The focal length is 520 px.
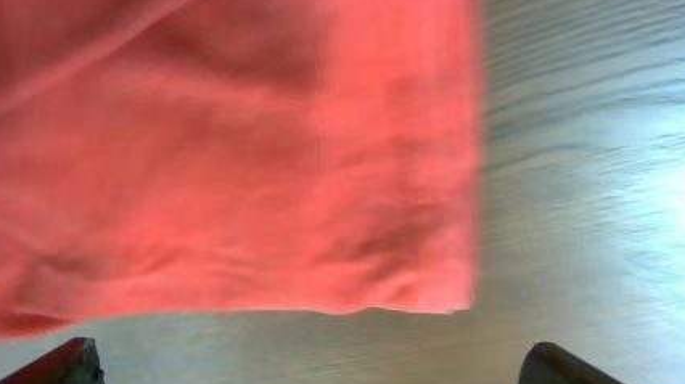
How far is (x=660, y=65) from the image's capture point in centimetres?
14.7

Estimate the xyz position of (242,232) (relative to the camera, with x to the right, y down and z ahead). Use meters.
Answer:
(-0.036, 0.014, 0.187)

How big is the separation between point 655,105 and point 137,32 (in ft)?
0.499

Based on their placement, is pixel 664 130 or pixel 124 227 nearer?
pixel 664 130

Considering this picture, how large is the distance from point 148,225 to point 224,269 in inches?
1.28

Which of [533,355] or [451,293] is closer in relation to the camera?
[533,355]

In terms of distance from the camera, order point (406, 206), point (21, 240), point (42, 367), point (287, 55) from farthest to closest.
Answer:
point (21, 240) > point (406, 206) > point (287, 55) > point (42, 367)

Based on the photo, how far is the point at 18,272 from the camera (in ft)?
0.679

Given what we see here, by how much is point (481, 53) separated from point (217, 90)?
0.079m

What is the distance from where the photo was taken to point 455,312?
20.2 cm

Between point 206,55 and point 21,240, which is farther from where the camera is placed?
point 21,240

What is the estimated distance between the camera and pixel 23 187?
18.4 centimetres

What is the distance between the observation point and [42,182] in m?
0.183

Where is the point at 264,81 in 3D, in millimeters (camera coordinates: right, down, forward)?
(-24, -34, 157)

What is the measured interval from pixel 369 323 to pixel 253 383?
0.067m

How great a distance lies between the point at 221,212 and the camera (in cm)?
18.4

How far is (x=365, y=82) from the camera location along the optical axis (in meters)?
0.156

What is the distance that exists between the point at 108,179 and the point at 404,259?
0.109 metres

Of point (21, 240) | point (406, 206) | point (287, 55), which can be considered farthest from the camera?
point (21, 240)

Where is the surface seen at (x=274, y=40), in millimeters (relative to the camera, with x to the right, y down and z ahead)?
(-20, -44, 149)

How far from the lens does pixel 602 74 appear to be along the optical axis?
150mm

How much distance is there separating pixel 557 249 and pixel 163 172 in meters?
0.138

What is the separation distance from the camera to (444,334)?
0.209 meters
